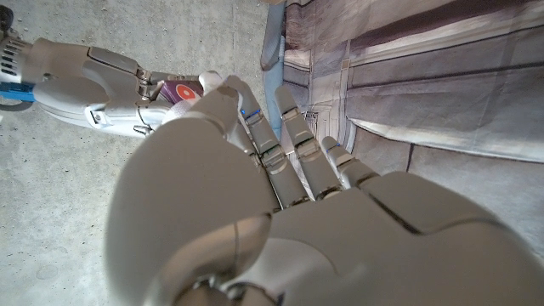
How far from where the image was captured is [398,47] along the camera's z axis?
1.369ft

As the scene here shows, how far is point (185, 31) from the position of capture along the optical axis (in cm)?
63.1

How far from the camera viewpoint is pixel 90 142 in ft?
1.892

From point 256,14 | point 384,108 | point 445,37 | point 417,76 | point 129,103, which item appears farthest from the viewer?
point 256,14

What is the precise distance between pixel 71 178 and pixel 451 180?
3.155ft

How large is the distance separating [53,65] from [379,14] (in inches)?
22.91

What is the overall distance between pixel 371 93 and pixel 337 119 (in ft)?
0.402

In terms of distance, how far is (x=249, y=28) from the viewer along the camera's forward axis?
737 millimetres

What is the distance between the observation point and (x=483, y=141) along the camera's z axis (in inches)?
11.99

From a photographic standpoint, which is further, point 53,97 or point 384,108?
point 384,108

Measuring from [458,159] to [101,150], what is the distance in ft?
2.947

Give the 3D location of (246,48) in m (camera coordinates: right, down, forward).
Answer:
(-0.087, -0.398, 0.749)

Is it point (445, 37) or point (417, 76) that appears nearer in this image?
point (445, 37)

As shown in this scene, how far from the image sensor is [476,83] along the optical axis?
0.316m

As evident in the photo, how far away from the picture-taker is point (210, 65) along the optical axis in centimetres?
69.8

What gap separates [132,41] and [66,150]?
1.148 ft

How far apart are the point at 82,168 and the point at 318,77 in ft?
2.624

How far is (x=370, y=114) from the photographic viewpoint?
0.493 metres

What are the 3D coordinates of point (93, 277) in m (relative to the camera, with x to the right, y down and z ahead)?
(-0.627, 0.397, 0.683)

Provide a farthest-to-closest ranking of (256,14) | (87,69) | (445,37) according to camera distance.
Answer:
(256,14)
(445,37)
(87,69)

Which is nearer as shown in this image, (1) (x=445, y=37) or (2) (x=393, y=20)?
(1) (x=445, y=37)

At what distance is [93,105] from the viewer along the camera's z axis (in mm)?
170

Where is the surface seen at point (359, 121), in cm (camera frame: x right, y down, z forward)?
(25.3, -9.2, 52.1)
